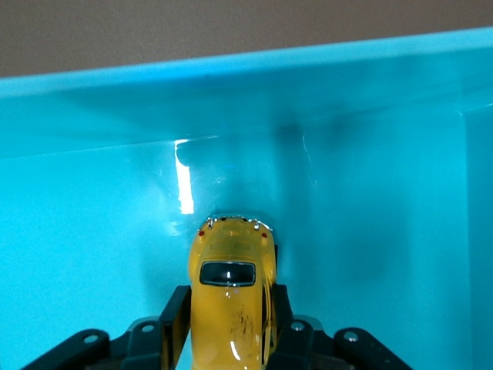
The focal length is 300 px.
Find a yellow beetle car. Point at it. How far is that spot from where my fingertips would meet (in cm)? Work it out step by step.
Where the fingertips would meet: at (230, 301), depth ≈ 16.4 cm
Yellow beetle car: at (232, 264), depth ≈ 13.9 cm
Ahead = object depth − fingertip depth = 13.9 − 16.4 = -2.5 cm
Right of the fingertips ≈ 0.3 cm
Down from the fingertips ≈ -2.7 cm
Distance = √(ahead² + right² + down²) = √((-2.5)² + 0.3² + (-2.7)²) = 3.7 cm
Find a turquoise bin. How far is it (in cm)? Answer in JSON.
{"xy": [355, 146], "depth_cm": 16.8}
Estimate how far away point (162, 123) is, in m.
0.12
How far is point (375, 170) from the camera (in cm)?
17.1
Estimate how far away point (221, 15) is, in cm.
16.0
